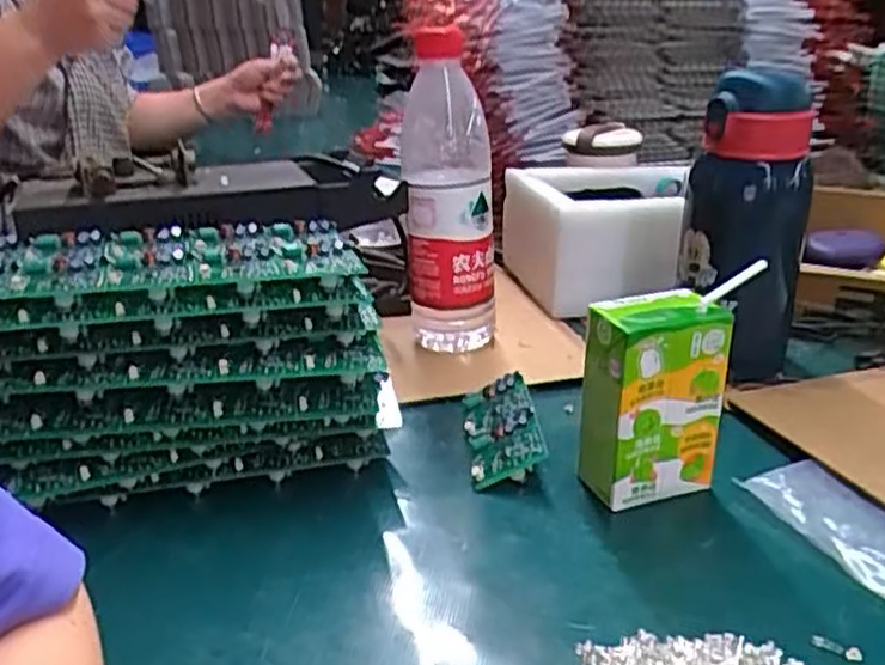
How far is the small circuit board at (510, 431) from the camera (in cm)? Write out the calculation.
Opposite edges: (500, 377), (521, 482)
Actual size ≈ 6.6 cm
Apparent size = √((521 - 500)² + (482 - 377)²) = 107 px
Focal length ≈ 850 px
Depth = focal length × actual size / apparent size = 850 × 6.6 / 107 = 52.4 cm
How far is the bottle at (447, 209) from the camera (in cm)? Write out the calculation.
Opposite edges: (441, 26), (451, 352)
Actual size ≈ 23.6 cm
Apparent size = √((451 - 441)² + (352 - 26)²) = 326 px
Depth = focal length × actual size / apparent size = 850 × 23.6 / 326 = 61.5 cm
